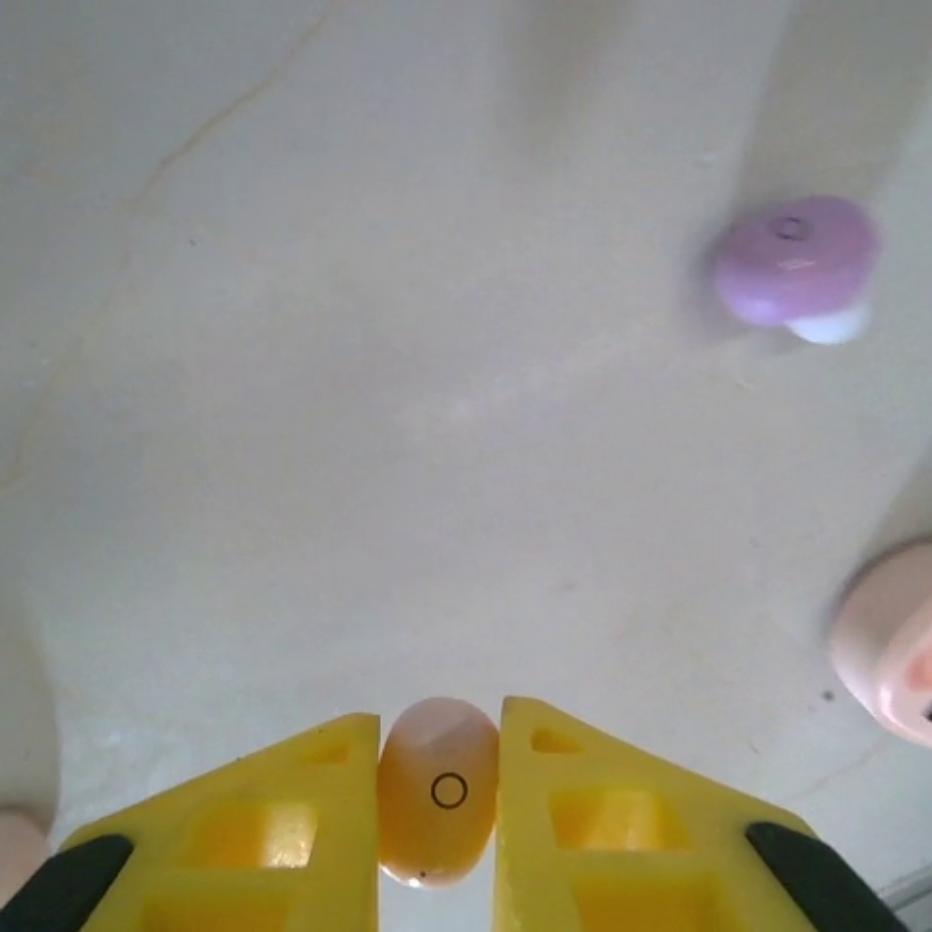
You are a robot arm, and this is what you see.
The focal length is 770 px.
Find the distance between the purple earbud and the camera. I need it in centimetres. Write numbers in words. Ten centimetres
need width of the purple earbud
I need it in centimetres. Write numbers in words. Two centimetres
